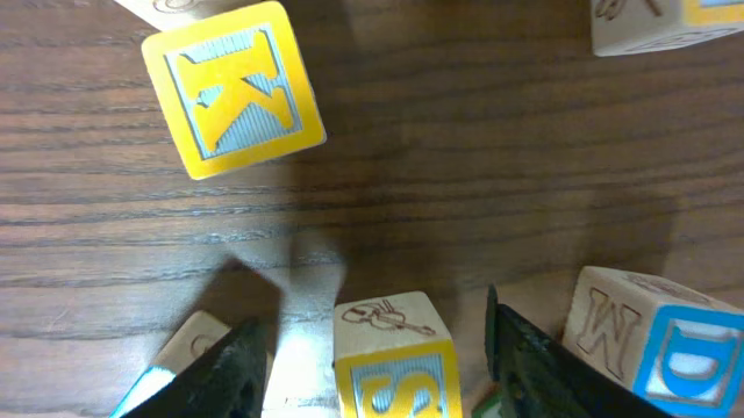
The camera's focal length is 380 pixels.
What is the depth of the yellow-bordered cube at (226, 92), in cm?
8.1
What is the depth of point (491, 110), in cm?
11.5
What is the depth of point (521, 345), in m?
0.073
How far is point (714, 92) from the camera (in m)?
0.122
